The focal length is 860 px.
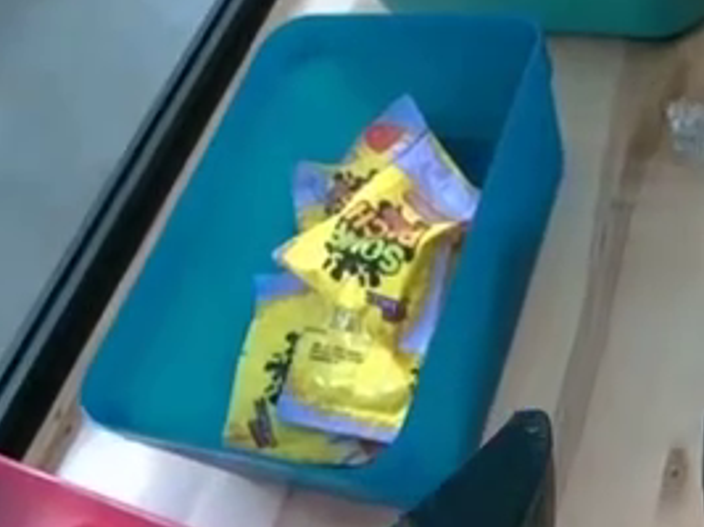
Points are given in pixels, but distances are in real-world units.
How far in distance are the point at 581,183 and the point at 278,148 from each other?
0.425 ft

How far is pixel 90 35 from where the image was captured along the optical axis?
2.327m

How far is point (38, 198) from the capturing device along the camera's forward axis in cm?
204.3

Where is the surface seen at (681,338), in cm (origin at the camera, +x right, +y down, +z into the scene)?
(11.7, 2.7, 28.9)

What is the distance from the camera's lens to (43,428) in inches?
16.12

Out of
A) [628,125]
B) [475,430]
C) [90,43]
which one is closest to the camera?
[475,430]

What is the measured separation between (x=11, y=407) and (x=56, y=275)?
0.211 ft

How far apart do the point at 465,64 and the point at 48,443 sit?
0.789ft

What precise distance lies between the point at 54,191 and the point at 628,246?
186.7 centimetres

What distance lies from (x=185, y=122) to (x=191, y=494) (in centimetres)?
19.7

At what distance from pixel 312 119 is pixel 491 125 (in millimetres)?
80

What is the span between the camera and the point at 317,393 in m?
0.327

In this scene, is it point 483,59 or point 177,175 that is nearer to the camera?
point 483,59

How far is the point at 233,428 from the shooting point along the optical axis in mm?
346

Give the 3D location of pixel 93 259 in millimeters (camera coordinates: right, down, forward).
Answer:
(-114, -1, 429)

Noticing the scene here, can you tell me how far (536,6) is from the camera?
0.374 metres

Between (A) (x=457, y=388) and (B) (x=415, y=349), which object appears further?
(B) (x=415, y=349)

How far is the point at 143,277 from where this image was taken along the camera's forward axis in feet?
1.077

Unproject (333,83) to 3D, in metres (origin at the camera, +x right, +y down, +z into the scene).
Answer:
(-0.006, -0.078, 0.388)

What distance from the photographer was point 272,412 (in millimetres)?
341

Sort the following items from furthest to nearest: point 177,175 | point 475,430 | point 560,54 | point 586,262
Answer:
point 177,175 > point 560,54 > point 586,262 > point 475,430

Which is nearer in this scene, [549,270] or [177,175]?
[549,270]

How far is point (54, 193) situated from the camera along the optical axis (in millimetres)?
2028
